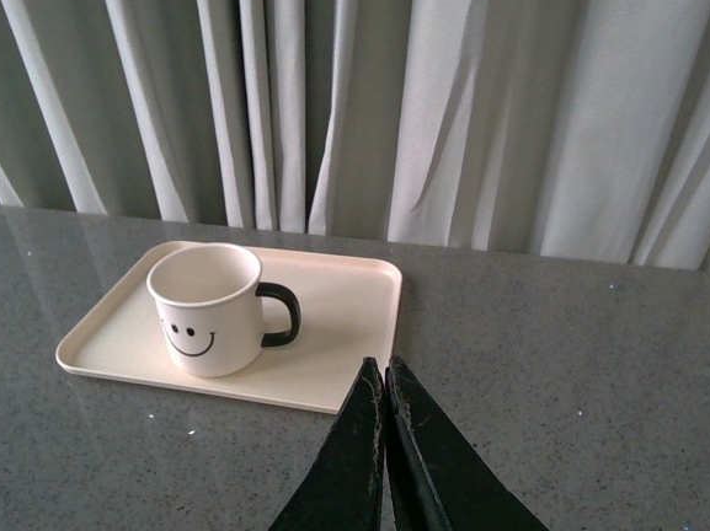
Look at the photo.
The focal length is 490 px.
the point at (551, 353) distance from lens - 463 millimeters
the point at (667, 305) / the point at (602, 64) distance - 261 millimeters
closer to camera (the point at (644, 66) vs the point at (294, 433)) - the point at (294, 433)
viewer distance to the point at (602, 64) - 470 millimeters
